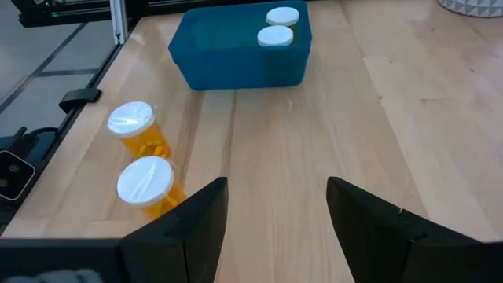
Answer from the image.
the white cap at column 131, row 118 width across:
45 millimeters
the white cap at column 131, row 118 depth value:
251 millimeters
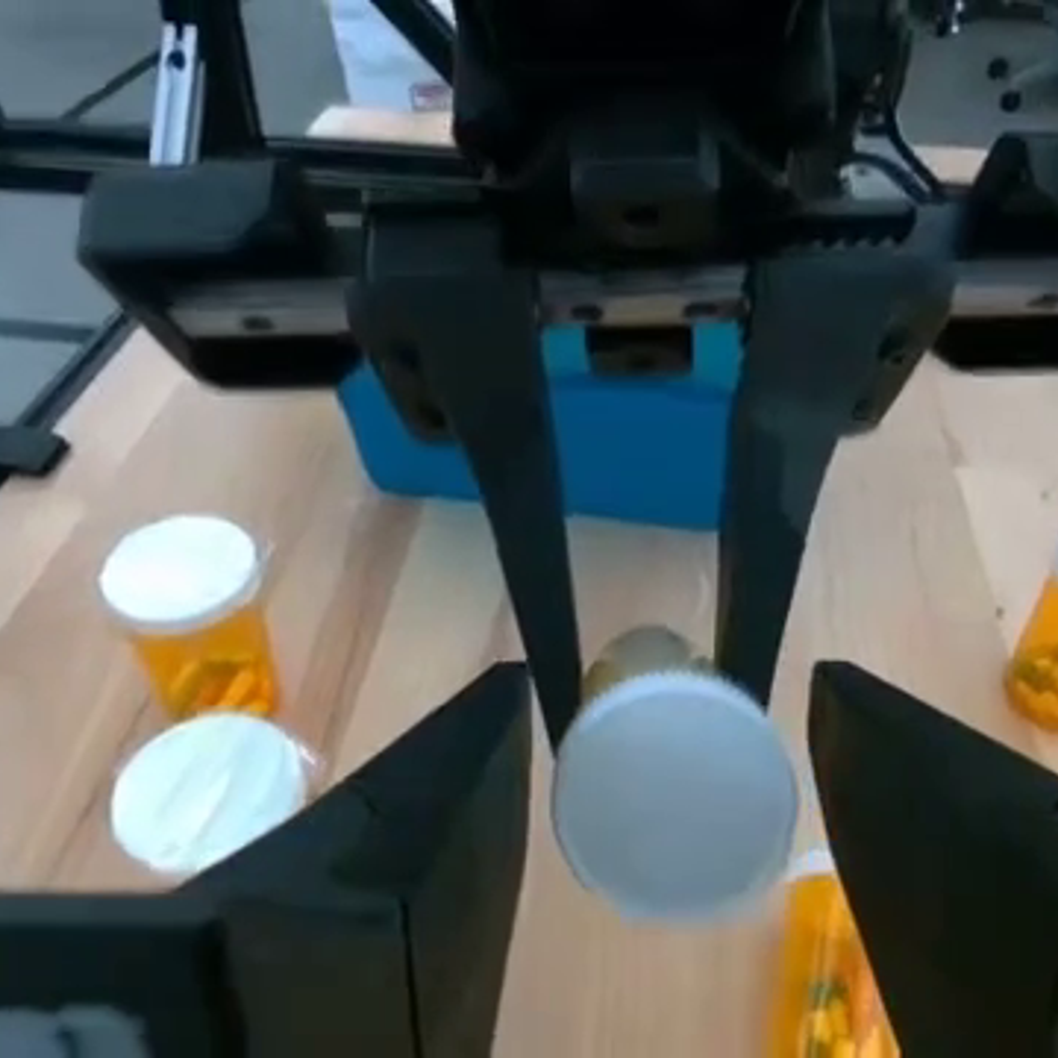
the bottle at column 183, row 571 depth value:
283 millimeters
